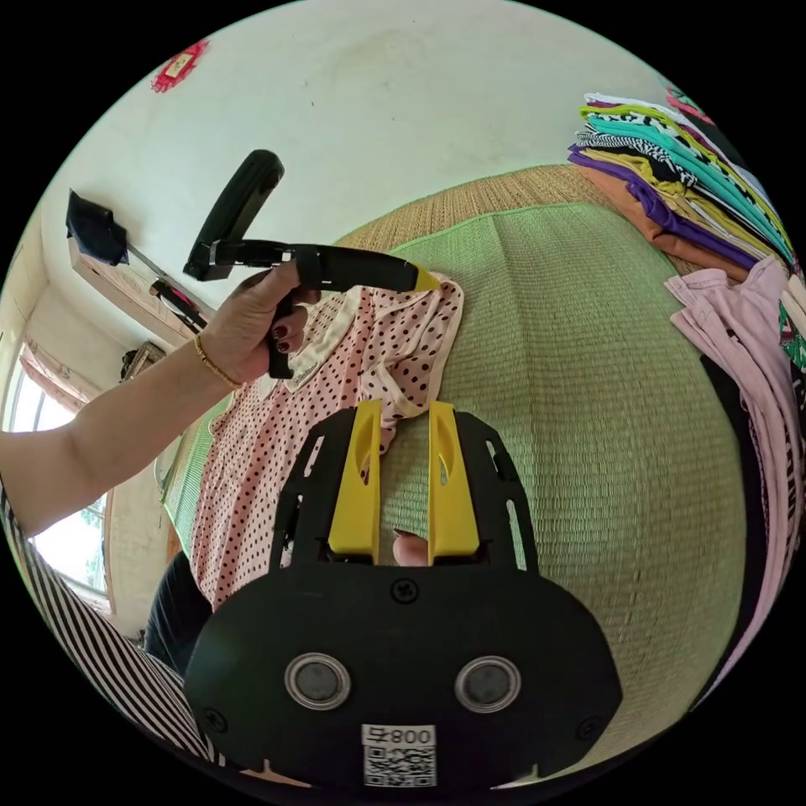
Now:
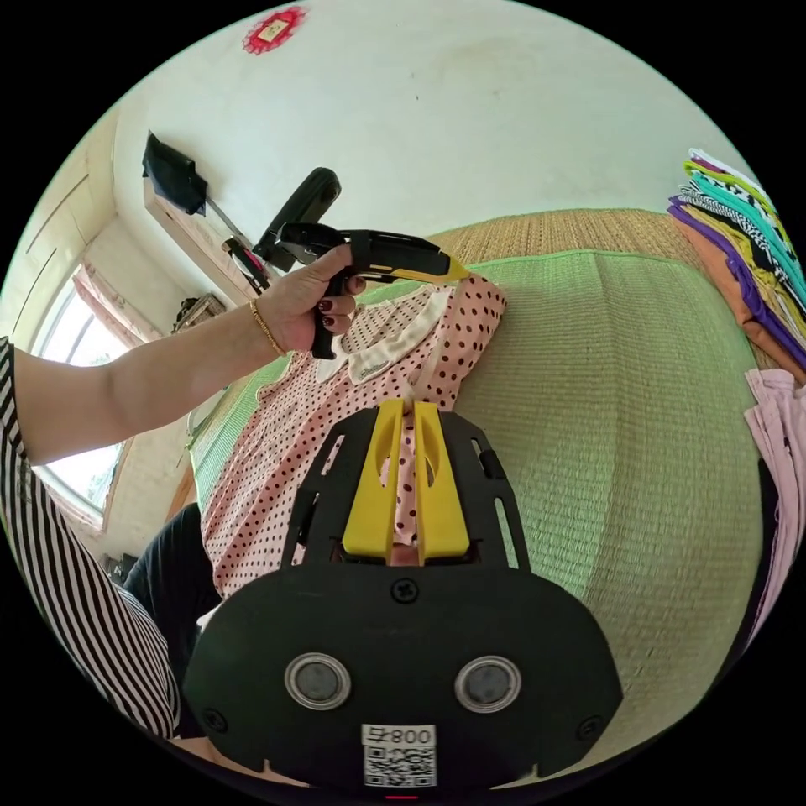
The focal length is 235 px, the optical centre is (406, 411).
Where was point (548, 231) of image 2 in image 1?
[451, 206]
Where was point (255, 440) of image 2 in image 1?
[217, 472]
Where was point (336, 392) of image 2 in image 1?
[277, 404]
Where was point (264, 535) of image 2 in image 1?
[245, 557]
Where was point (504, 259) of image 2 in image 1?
[410, 241]
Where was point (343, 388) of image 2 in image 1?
[283, 398]
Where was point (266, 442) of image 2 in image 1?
[227, 471]
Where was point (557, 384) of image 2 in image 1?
[466, 341]
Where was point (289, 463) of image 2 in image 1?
[249, 482]
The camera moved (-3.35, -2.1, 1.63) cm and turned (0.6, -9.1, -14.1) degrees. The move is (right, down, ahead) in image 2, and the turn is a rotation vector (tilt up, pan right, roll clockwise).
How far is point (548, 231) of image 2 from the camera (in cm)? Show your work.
In image 1: (451, 206)
Lens distortion: too large to triangulate
Depth ≈ 34.4 cm
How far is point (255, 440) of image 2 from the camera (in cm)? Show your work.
In image 1: (217, 472)
Lens distortion: too large to triangulate
Depth ≈ 44.1 cm
